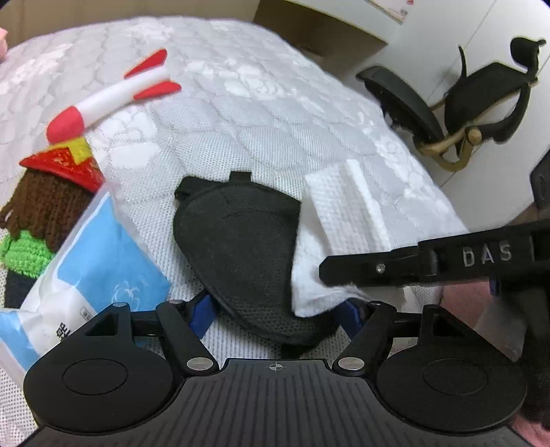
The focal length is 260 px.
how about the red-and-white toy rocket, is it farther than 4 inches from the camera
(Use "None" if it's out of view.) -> yes
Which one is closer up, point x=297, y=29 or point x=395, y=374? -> point x=395, y=374
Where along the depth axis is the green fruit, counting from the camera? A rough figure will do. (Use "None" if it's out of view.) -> None
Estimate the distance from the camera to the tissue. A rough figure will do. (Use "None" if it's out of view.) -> 6 inches
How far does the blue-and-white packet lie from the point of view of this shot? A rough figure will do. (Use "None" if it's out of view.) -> 4 inches
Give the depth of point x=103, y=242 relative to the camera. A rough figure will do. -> 4 inches
